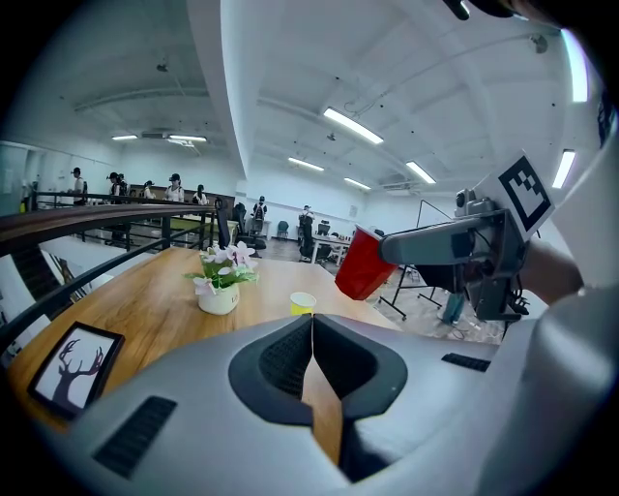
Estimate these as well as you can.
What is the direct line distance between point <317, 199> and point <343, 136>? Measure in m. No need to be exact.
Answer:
Roughly 2.88m
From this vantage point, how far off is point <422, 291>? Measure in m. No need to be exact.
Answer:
Roughly 3.04m
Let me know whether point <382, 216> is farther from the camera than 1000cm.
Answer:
No
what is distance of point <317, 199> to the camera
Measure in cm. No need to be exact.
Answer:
Roughly 590cm
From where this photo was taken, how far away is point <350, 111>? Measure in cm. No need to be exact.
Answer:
Roughly 242cm
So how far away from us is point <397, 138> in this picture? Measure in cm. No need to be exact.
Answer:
Roughly 287cm
